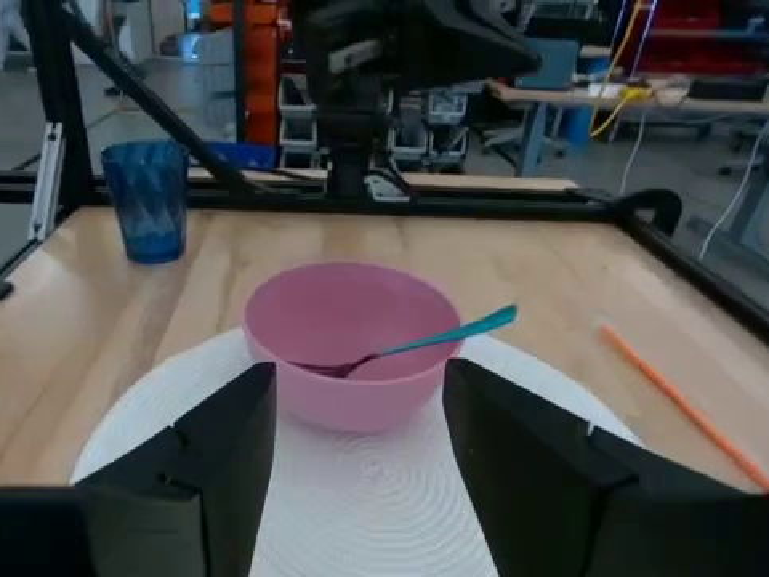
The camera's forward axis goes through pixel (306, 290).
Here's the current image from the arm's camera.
I need the 3D location of the orange straw in the camera's coordinate frame (x right, y down, z forward). What is it in millimeters?
(287, 105, 353)
